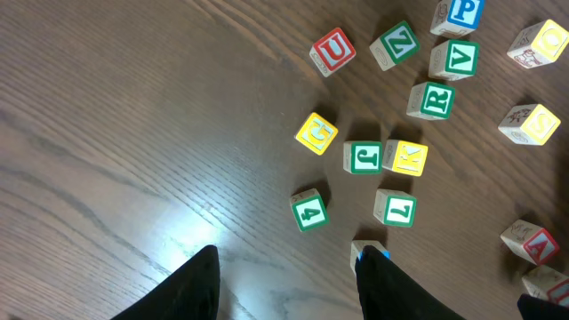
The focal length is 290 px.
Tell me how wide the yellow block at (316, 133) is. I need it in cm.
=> 3.0 cm
